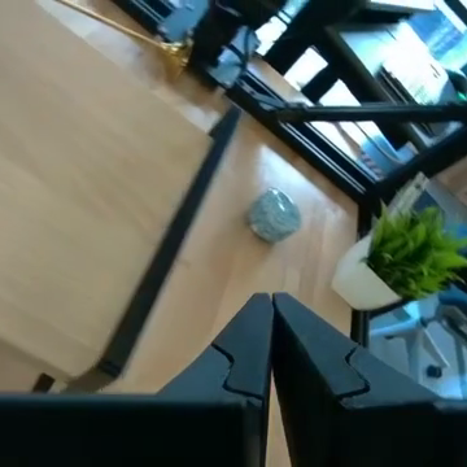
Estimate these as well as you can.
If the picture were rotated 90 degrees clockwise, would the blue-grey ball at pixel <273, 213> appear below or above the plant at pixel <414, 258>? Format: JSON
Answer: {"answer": "above"}
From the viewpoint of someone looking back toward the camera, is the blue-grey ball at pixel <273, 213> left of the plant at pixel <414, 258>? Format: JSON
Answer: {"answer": "no"}
